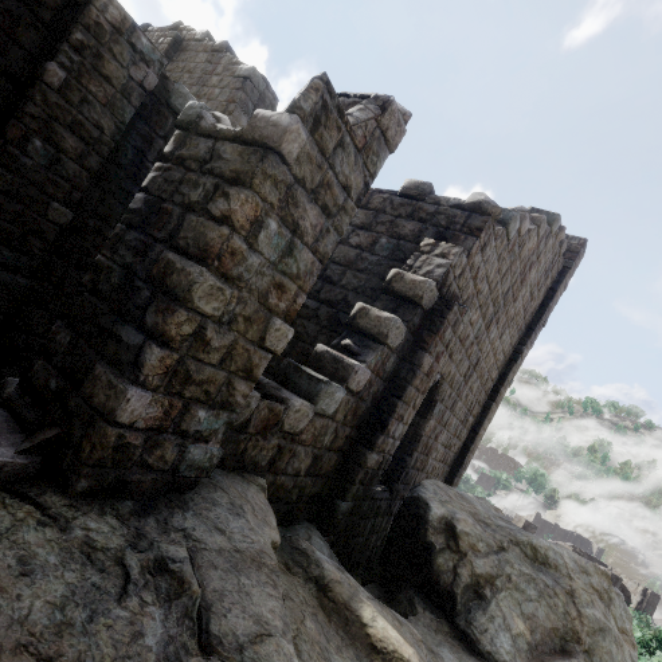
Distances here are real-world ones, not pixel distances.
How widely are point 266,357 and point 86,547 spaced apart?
204cm

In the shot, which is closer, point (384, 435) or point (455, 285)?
point (384, 435)

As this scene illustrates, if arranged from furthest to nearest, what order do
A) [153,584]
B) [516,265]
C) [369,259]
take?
[516,265]
[369,259]
[153,584]

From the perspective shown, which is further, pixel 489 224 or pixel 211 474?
pixel 489 224

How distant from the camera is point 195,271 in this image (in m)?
3.03

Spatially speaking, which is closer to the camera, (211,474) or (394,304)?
(211,474)

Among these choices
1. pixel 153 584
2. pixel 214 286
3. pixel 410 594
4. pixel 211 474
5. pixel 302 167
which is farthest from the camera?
pixel 410 594

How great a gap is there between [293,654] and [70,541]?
5.11 ft

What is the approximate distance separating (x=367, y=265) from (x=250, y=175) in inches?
245

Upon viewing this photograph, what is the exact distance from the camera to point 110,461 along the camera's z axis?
304 centimetres

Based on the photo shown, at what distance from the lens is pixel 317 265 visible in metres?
4.12

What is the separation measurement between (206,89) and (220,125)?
1299 cm

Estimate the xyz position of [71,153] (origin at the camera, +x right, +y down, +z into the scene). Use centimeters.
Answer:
(-404, -277, 639)

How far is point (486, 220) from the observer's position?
850 cm

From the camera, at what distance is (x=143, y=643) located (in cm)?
216

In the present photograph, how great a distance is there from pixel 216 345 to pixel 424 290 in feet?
15.6

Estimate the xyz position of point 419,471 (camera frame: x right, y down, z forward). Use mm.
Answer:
(2499, 4029, 12559)

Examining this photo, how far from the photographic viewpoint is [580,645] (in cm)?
804

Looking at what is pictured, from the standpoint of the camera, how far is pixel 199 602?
2589 mm

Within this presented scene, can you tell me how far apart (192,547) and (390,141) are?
398 cm

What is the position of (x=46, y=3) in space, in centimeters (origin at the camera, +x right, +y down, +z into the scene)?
(-401, -462, 574)

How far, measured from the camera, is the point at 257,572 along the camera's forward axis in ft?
10.8

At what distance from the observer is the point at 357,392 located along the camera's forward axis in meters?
6.81
